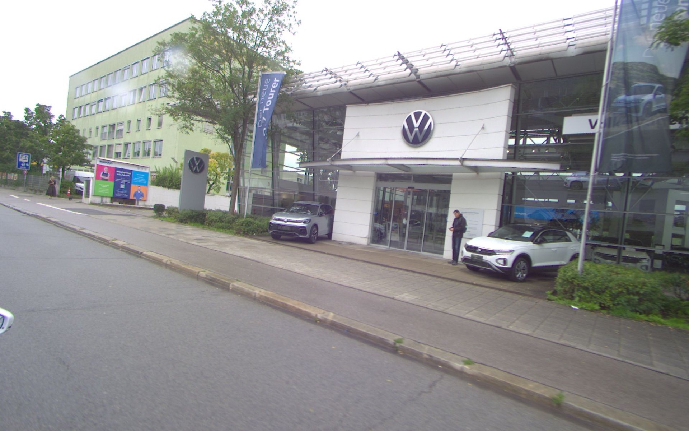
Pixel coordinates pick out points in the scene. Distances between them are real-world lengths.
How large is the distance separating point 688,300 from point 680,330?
3483mm

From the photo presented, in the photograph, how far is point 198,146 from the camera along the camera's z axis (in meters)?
38.2

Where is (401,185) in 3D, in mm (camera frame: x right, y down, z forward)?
(2323, -1599, 14878)

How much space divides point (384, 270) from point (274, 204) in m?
13.9

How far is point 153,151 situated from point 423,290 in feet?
135

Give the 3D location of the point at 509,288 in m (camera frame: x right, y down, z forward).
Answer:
(4.04, 1.52, 8.75)

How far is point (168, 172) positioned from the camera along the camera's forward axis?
99.4ft

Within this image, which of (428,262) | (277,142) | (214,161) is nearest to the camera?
(428,262)

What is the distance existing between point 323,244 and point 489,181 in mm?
6716

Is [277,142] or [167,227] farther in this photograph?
[277,142]

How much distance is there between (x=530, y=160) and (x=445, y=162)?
249 centimetres

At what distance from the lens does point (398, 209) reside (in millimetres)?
18518

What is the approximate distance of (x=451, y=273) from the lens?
10.2 meters

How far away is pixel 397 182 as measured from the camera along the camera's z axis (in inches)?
590

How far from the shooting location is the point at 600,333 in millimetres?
5851

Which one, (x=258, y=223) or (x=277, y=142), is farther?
(x=277, y=142)

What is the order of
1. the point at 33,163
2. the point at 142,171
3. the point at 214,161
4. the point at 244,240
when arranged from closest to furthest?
the point at 244,240, the point at 142,171, the point at 214,161, the point at 33,163

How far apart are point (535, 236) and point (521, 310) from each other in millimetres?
4168

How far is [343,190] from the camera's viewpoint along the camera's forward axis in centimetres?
1624

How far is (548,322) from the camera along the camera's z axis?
6.19 meters

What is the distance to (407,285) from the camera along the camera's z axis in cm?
813

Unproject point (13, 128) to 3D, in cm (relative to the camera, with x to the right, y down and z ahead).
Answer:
(-3366, -938, 3578)

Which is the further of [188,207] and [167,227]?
[188,207]
